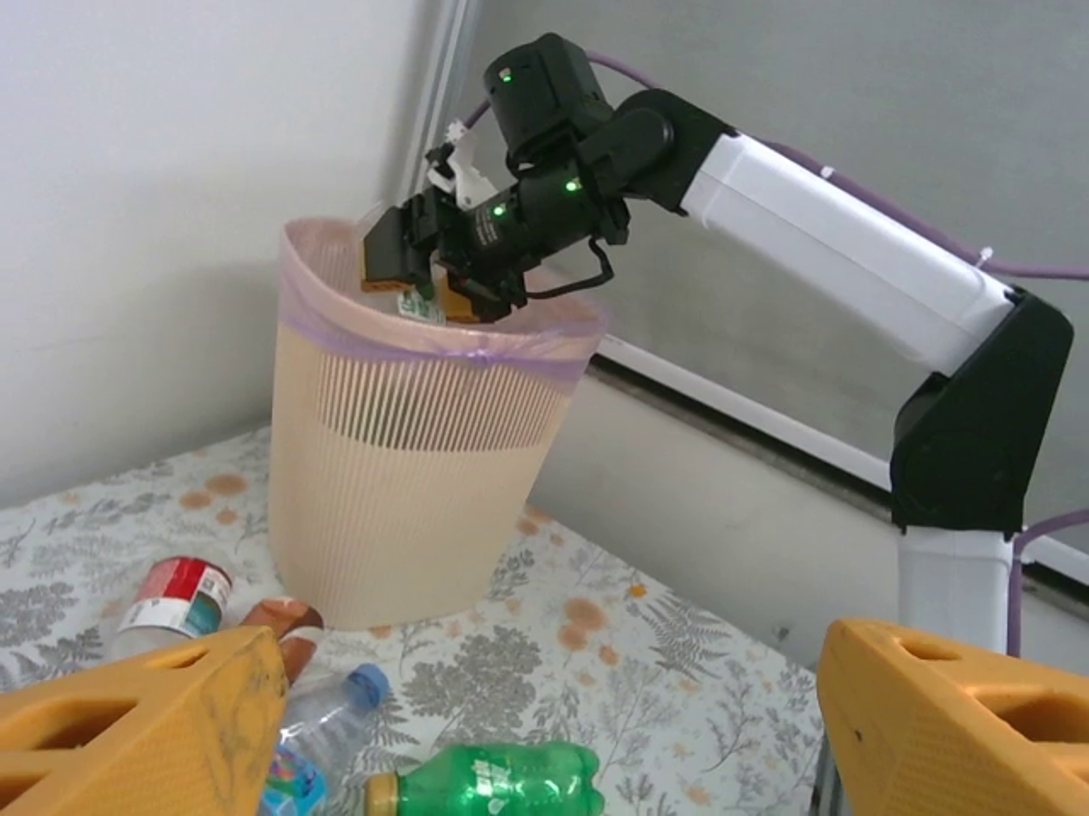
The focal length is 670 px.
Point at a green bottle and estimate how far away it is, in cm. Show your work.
Position in the image: (473, 781)
Edges: (370, 778), (591, 778)
Size in the image = 591 − 370 = 221 px
True size ≈ 15.0 cm
Depth = focal length × true size / size in the image = 670 × 15.0 / 221 = 45.5 cm
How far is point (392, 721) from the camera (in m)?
0.517
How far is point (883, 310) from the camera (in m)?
0.377
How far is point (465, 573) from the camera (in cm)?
61.2
